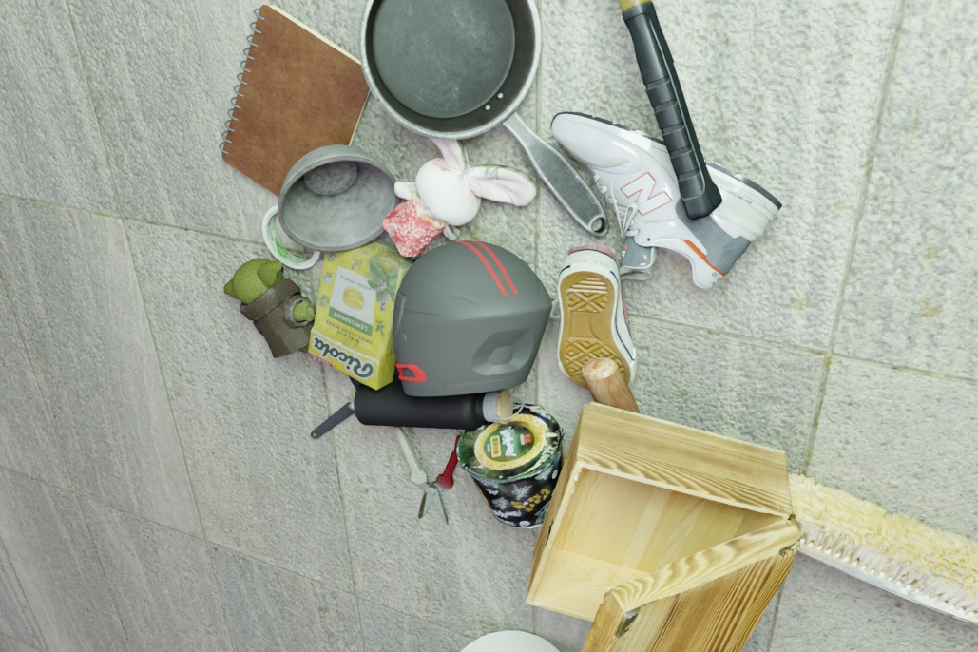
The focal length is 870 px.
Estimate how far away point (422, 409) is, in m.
1.101
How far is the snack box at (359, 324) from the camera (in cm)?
112.1
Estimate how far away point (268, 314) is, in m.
1.161
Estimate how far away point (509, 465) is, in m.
1.065
